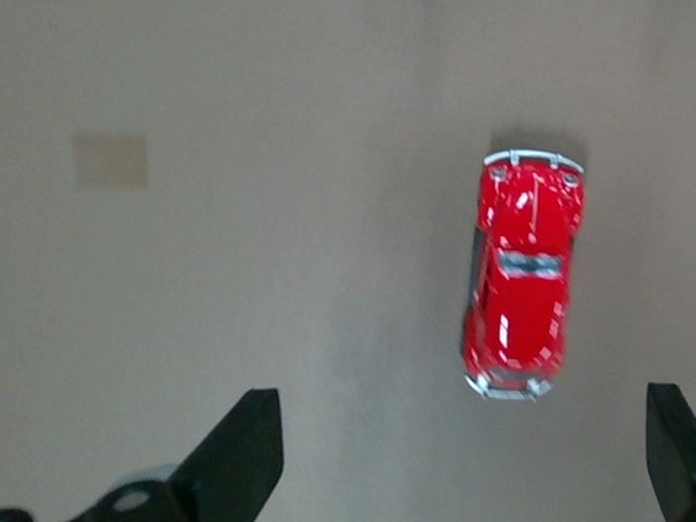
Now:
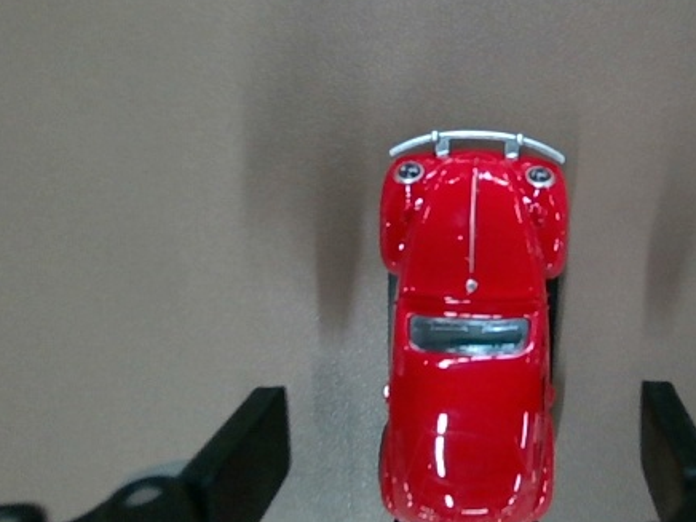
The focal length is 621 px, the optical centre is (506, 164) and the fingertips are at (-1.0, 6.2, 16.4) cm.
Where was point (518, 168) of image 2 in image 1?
[557, 174]
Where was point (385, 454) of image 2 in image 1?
[470, 332]
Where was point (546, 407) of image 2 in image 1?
[565, 309]
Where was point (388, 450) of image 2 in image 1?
[474, 330]
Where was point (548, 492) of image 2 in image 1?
[560, 361]
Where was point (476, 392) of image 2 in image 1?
[531, 295]
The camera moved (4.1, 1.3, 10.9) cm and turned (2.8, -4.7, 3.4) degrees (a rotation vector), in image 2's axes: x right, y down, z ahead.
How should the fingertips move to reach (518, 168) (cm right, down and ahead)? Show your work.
Same point in image 1: (557, 174)
Lens distortion: small
With the camera's turn undone = (557, 174) rotated by (-2.8, 4.7, -3.4) degrees = (610, 200)
Parallax in x = 610 − 518 = 92 px
Pixels from centre = 610 − 506 = 104 px
Depth = (focal length × move right − pixels from centre × move ahead) / parallax = (621 × 4.1 − 104 × 10.9) / 92 = (2546.1 − 1133.6) / 92 = 1412.5 / 92 = 15.4 cm
Right of the camera = (x − centre x) × depth / focal length = (518 − 506) × 15.4 / 621 = 0.3 cm
Down from the camera = (y − centre y) × depth / focal length = (168 − 164) × 15.4 / 621 = 0.1 cm
Offset = (right, down, depth) − fingertips = (0.3, 0.1, 15.4) − (-1.0, 6.2, 16.4) = (1.3, -6.1, -1.0) cm
Between the fingers? no
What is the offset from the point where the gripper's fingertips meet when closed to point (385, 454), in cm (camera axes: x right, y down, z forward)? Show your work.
Same point in image 1: (470, 332)
Lens distortion: small
With the camera's turn undone = (470, 332) rotated by (-2.8, 4.7, -3.4) degrees = (532, 365)
Parallax in x = 532 − 385 = 147 px
Pixels from centre = 532 − 506 = 26 px
Depth = (focal length × move right − pixels from centre × move ahead) / parallax = (621 × 4.1 − 26 × 10.9) / 147 = (2546.1 − 283.4) / 147 = 2262.7 / 147 = 15.4 cm
Right of the camera = (x − centre x) × depth / focal length = (385 − 506) × 15.4 / 621 = -3.0 cm
Down from the camera = (y − centre y) × depth / focal length = (454 − 164) × 15.4 / 621 = 7.2 cm
Offset = (right, down, depth) − fingertips = (-3.0, 7.2, 15.4) − (-1.0, 6.2, 16.4) = (-2.0, 1.0, -1.0) cm
Between the fingers? maybe
